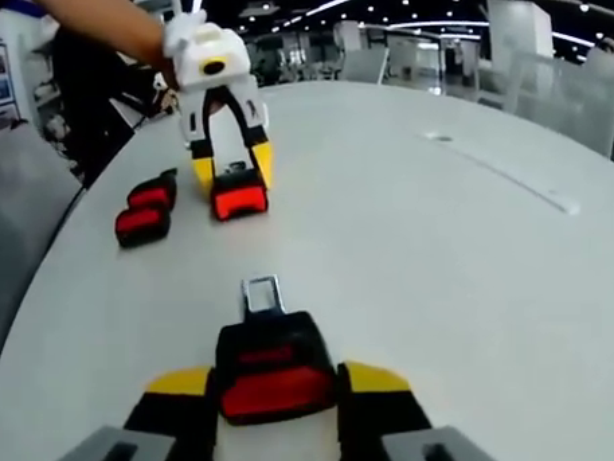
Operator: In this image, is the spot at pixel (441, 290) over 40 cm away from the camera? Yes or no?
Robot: No
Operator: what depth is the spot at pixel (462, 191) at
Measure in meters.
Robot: 0.273 m.
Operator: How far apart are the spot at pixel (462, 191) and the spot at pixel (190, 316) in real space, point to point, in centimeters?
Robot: About 28.4 cm.
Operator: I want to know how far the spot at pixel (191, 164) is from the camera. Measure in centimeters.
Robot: The camera is 41.5 cm from the spot at pixel (191, 164).
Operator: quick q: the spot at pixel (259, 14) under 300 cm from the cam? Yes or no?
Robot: No
